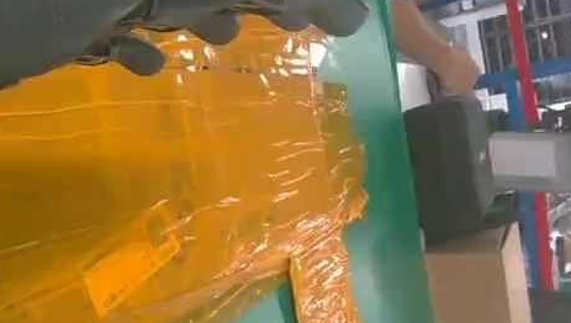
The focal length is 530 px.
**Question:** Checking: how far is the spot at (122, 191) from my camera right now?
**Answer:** 30.9 cm

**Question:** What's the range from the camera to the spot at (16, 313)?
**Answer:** 23.9 cm

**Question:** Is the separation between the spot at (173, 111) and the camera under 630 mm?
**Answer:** Yes

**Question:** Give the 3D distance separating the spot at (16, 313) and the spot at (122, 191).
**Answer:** 9.4 cm

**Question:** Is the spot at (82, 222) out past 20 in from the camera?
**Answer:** No

